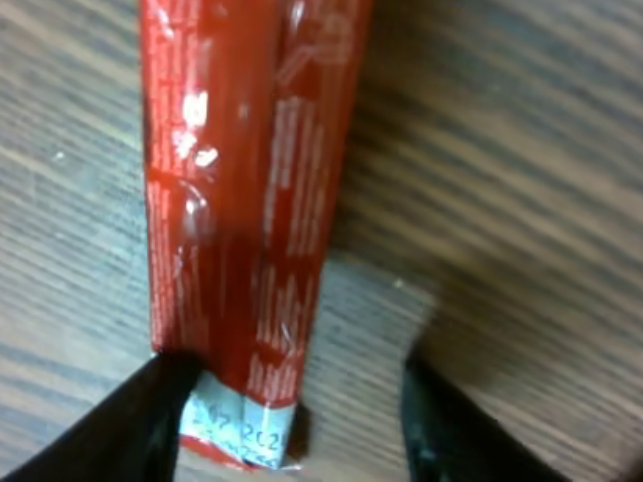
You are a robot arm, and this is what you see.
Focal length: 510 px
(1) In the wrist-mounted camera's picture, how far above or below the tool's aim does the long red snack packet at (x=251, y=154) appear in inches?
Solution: 1.9 up
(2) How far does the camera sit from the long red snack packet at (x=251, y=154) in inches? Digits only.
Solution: 2.7
